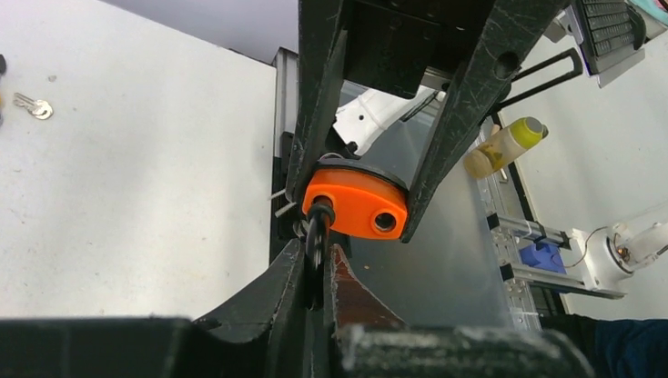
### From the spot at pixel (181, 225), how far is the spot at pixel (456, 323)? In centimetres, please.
48.7

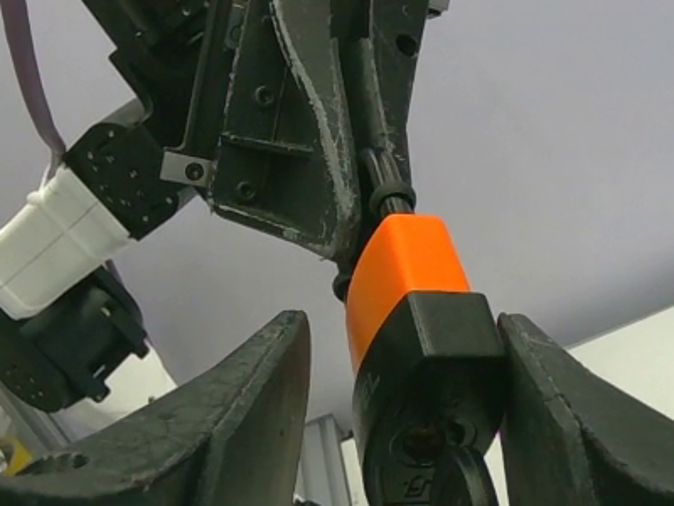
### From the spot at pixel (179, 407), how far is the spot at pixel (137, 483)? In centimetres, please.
3.3

